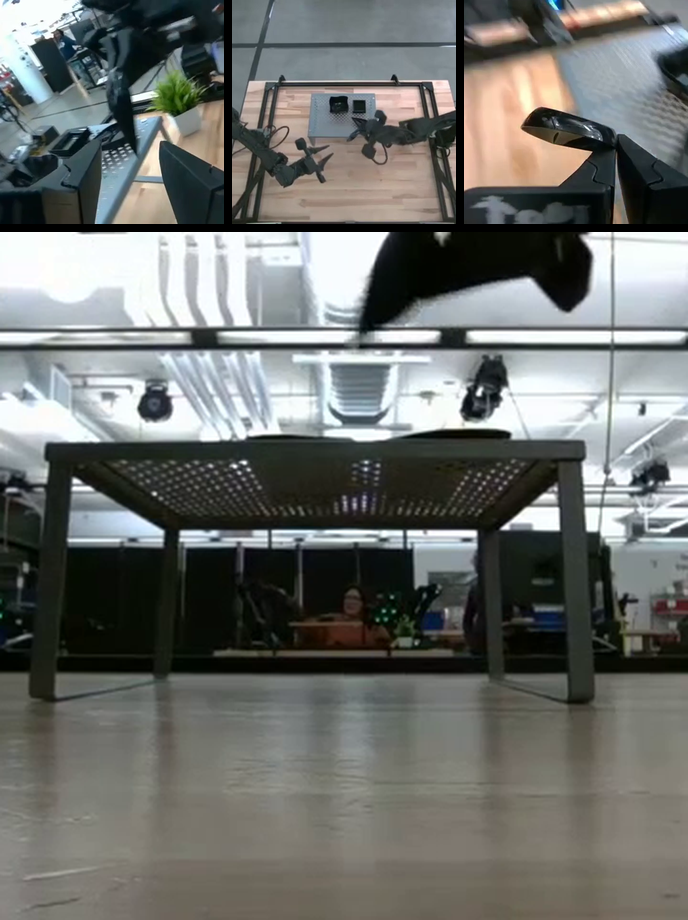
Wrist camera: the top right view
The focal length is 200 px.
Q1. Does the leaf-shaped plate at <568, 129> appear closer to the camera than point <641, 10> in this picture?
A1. Yes.

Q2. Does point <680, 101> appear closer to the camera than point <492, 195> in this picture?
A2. No.

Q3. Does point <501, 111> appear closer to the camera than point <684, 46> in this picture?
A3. No.

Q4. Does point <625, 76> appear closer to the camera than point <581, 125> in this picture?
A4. No.

